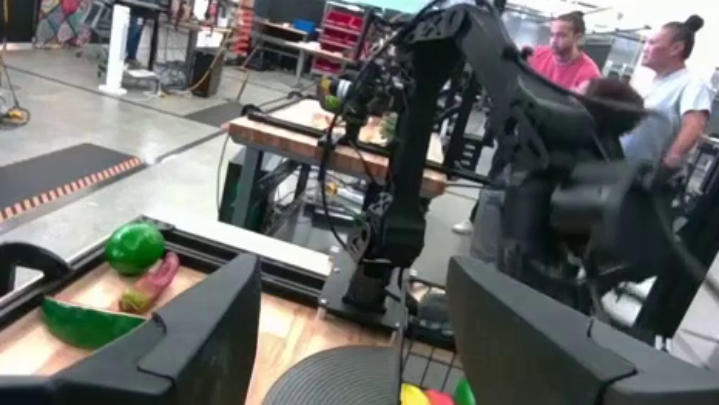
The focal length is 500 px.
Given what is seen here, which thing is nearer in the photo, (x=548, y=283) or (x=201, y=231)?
(x=548, y=283)

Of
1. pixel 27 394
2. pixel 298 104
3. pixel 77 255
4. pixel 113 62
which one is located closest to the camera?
pixel 27 394

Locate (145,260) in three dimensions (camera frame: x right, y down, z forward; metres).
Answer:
(-0.287, 0.078, 0.649)

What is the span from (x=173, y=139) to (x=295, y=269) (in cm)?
374.2

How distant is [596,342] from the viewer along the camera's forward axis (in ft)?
0.23

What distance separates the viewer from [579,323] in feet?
0.25

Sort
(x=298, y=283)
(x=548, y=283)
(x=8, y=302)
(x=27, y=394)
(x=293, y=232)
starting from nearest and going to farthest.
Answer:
(x=27, y=394) → (x=548, y=283) → (x=8, y=302) → (x=298, y=283) → (x=293, y=232)

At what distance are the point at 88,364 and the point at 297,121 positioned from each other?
6.284 ft

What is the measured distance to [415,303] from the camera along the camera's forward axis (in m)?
0.73

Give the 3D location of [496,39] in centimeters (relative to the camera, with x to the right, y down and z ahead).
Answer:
(13.9, -16.7, 52.1)

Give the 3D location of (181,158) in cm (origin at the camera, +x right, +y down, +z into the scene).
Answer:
(-138.9, -34.2, 377.4)

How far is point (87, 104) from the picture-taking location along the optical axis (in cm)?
448.7

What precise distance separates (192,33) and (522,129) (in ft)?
18.32

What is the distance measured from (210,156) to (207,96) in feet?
6.80

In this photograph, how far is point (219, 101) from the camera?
5.74 metres

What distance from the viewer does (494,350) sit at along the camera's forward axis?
0.285 feet

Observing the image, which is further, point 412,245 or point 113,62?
point 113,62

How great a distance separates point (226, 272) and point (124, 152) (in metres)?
3.90

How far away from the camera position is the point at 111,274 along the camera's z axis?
0.65 metres

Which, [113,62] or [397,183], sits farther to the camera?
[113,62]

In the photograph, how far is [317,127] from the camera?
1.89 metres

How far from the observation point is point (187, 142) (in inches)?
163.42

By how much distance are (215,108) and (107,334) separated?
522.5 cm
